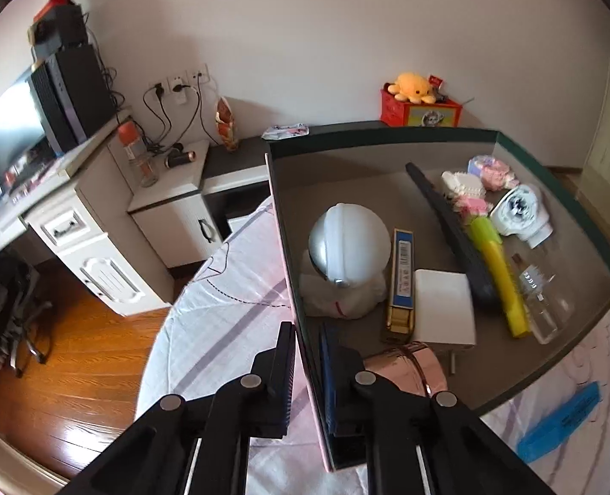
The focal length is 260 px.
- Estimate, in the real 3D scene, the distance from the white adapter at pixel (445,307) to the black remote at pixel (451,233).
- 5.6 cm
- How much distance separates the camera from the blue-and-gold pack at pixel (402,280)?
- 15.3 cm
- is the white watch at pixel (522,211) more distant from the lens than the white adapter at pixel (445,307)
Reply YES or NO.
- YES
- Between the blue-and-gold pack at pixel (402,280) and the yellow highlighter at pixel (502,275), how far is it?
- 8.1 cm
- Which is farther out, the surface at (196,368) or the surface at (129,212)?
- the surface at (129,212)
- Which is the more distant of the black remote at pixel (451,233) and the surface at (168,153)?
- the surface at (168,153)
- Distance of the yellow highlighter at pixel (502,275) from the lens?
- 14.8 cm
- Distance of the surface at (119,404) from the lens?
- 72.4 cm
